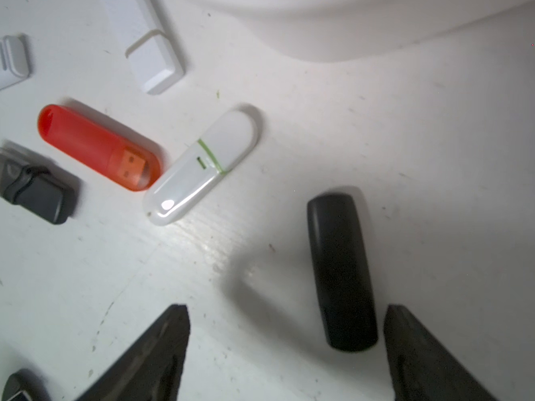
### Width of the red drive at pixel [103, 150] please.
1.7 cm

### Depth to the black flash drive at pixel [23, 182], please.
12.3 cm

